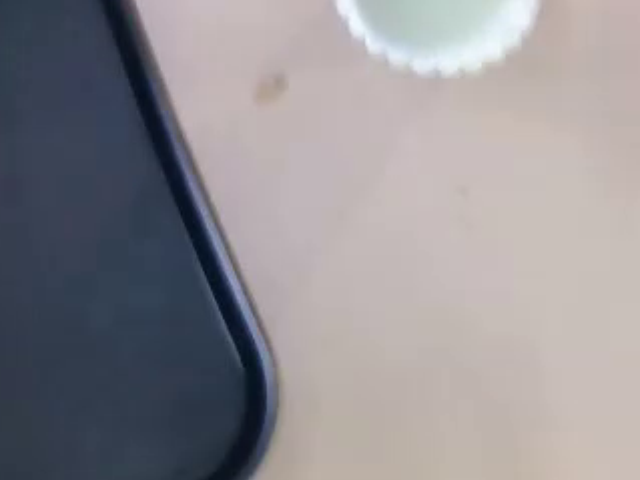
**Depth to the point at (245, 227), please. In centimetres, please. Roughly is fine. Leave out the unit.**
32

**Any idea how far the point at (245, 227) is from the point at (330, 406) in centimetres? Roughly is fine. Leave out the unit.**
9

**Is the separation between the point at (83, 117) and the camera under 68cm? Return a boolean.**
True

